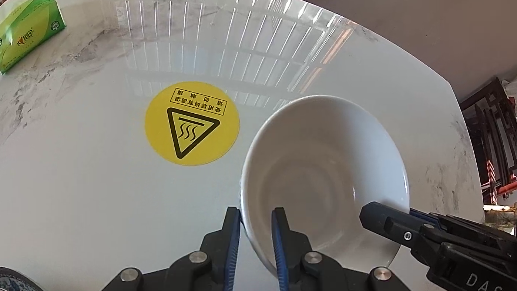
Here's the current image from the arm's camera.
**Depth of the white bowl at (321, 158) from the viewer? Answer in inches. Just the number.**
6.4

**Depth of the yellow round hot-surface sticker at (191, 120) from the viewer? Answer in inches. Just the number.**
8.8

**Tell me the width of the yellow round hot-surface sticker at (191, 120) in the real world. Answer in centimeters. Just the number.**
9.9

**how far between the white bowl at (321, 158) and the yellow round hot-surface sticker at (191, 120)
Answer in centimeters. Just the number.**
13.4

